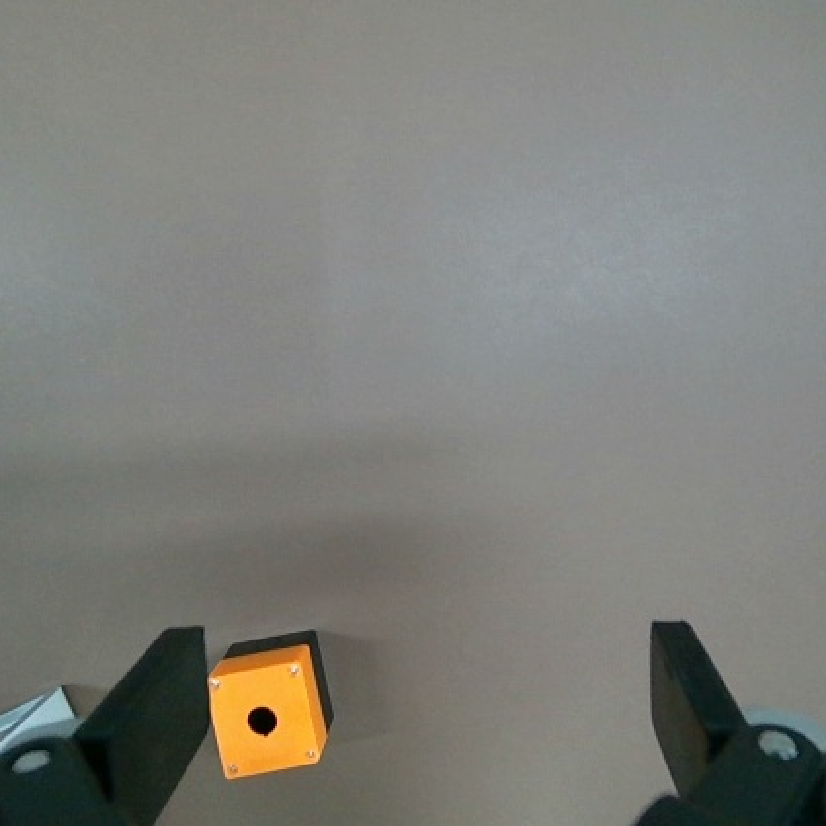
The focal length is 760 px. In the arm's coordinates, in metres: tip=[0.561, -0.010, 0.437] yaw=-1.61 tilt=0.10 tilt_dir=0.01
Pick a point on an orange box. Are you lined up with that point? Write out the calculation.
Orange box: pixel (268, 686)
Going straight down, the gripper lands at: (464, 425)
Offset right in the image ~ -0.146 m
Offset up in the image ~ -0.183 m
Image right, in the arm's axes = (cos(yaw), sin(yaw)) = (cos(-1.61), sin(-1.61)) = (-0.039, -0.999)
Image up, in the arm's axes = (-sin(yaw), cos(yaw)) = (0.999, -0.039)
Move = offset right * image right + offset up * image up = -0.146 * (-0.039, -0.999) + (-0.183) * (0.999, -0.039) = (-0.177, 0.153) m
Goal = tip + move = (0.561, -0.010) + (-0.177, 0.153) = (0.384, 0.143) m
Length of the move = sqrt((-0.177)**2 + 0.153**2) = 0.234 m
Lined up (within 0.02 m)? 0.234 >= 0.02, so no
